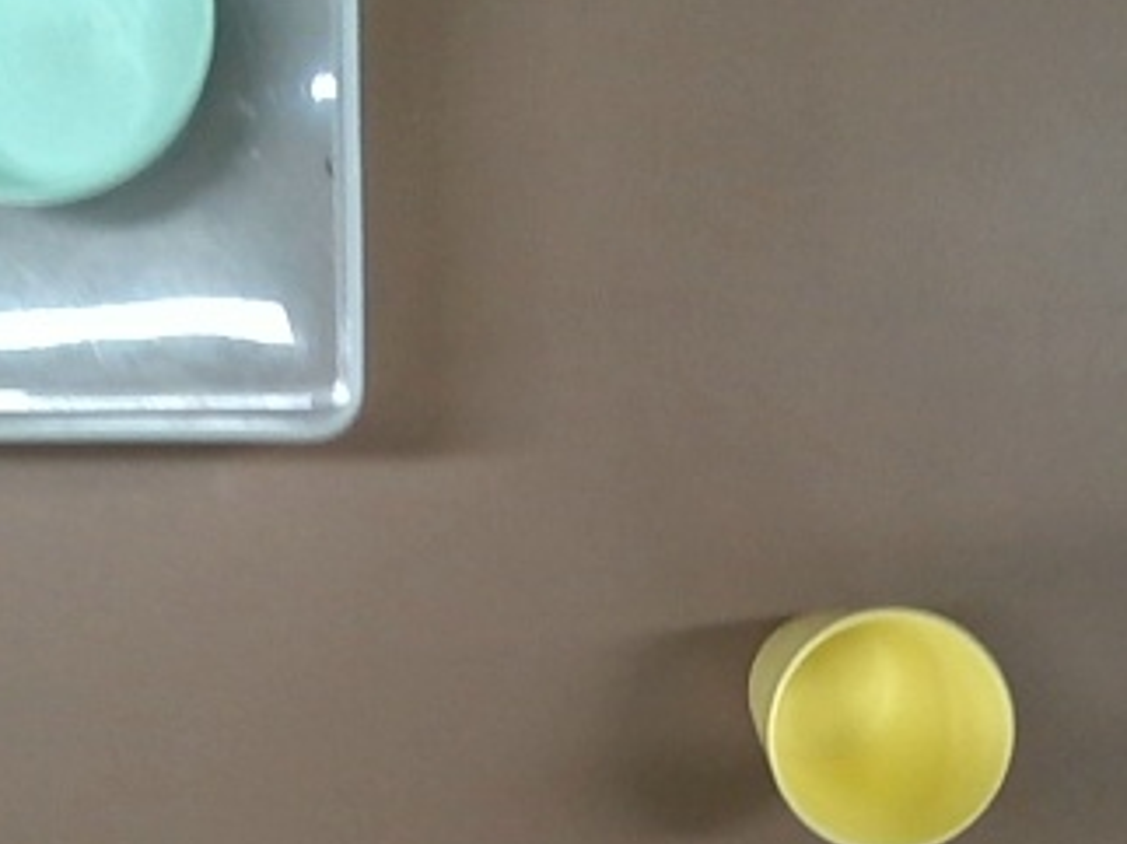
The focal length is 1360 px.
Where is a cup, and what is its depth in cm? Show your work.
Location: (883, 709)
Opposite edges: (757, 733), (1013, 733)
Size in pixels = 1013 - 757 = 256 px
Physical size: about 8.2 cm
Distance from the camera = focal length * physical size / size in pixels = 1360 * 8.2 / 256 = 43.6 cm
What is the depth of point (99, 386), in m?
0.48
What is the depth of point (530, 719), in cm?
49.8
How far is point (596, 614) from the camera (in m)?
0.49
